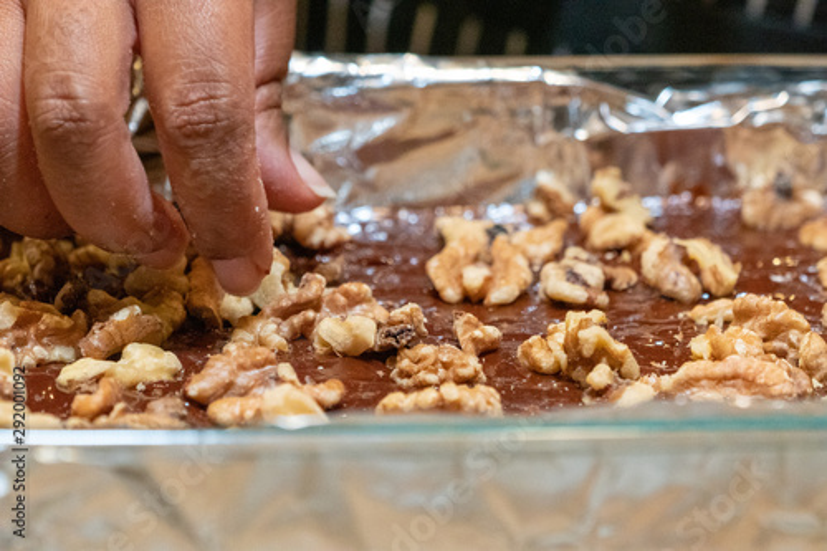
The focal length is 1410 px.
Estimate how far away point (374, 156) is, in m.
0.415
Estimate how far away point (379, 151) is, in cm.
41.5
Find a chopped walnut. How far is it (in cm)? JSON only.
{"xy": [736, 379], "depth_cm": 28.6}
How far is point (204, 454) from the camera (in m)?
0.243
